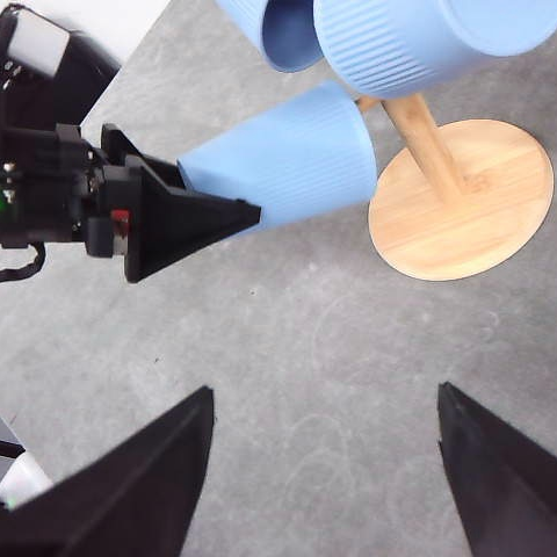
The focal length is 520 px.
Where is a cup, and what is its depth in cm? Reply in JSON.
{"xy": [391, 49], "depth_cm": 23.3}
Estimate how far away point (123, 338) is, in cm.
56.6
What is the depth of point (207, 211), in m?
0.307
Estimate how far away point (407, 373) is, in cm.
38.7
